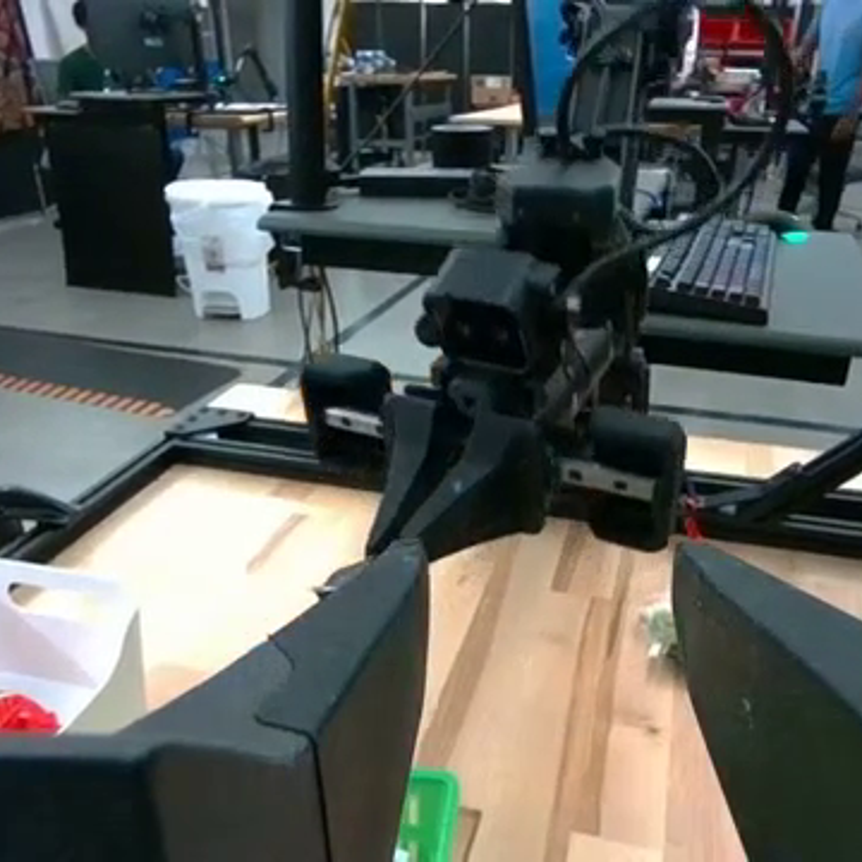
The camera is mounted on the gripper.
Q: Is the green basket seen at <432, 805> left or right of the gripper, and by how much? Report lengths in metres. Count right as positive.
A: -0.033
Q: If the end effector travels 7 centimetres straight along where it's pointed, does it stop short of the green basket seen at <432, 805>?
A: yep
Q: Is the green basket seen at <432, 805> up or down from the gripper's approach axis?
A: down
